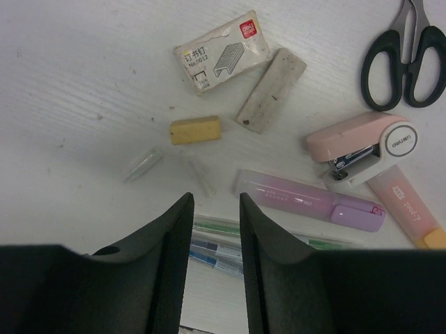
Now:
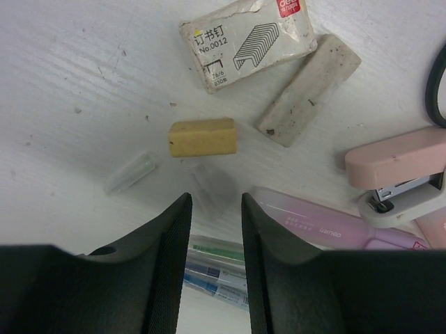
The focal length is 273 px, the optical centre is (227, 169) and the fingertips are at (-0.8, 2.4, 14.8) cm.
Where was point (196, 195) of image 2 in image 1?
[194, 178]
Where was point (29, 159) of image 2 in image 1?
[61, 159]
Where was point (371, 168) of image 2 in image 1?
[324, 144]
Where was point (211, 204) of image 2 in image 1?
[206, 185]
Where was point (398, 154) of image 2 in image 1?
[343, 131]
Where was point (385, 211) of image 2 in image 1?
[341, 178]
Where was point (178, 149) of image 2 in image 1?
[177, 138]
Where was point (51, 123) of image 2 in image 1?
[79, 129]
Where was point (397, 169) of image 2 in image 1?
[344, 143]
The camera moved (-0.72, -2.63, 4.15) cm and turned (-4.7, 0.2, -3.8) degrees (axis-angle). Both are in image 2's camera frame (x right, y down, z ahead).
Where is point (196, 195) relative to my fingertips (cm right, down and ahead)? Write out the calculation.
In image 1: (194, 178)
Lens distortion: small
Without the rotation = (194, 178) rotated by (4.7, -0.2, 3.8) degrees = (193, 153)
Disparity in y = 153 - 195 = -42 px
Pixels from centre = 153 - 169 = -16 px
Depth = (focal length * move down - pixels from centre * move ahead) / disparity = (273 * (-2.63) - (-16) * 4.15) / (-42) = (-717.99 - (-66.4)) / (-42) = -651.59 / (-42) = 15.5 cm
Right of the camera = (x - centre x) * depth / focal length = (196 - 227) * 15.5 / 273 = -1.8 cm
Down from the camera = (y - centre y) * depth / focal length = (195 - 169) * 15.5 / 273 = 1.5 cm
From the fingertips = (right, down, depth) - fingertips = (-1.8, 1.5, 15.5) - (-0.8, 2.4, 14.8) = (-1.0, -0.9, 0.7) cm
Would closing now pinch that exact spot? maybe
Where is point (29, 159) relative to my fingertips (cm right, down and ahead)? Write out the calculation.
In image 1: (61, 159)
Lens distortion: small
Without the rotation = (61, 159) rotated by (4.7, -0.2, 3.8) degrees = (60, 125)
Disparity in y = 125 - 159 = -34 px
Pixels from centre = 125 - 169 = -44 px
Depth = (focal length * move down - pixels from centre * move ahead) / disparity = (273 * (-2.63) - (-44) * 4.15) / (-34) = (-717.99 - (-182.6)) / (-34) = -535.39 / (-34) = 15.7 cm
Right of the camera: about -11.6 cm
Down from the camera: about -0.6 cm
From the fingertips = (right, down, depth) - fingertips = (-11.6, -0.6, 15.7) - (-0.8, 2.4, 14.8) = (-10.8, -3.0, 0.9) cm
Would closing now pinch that exact spot? no
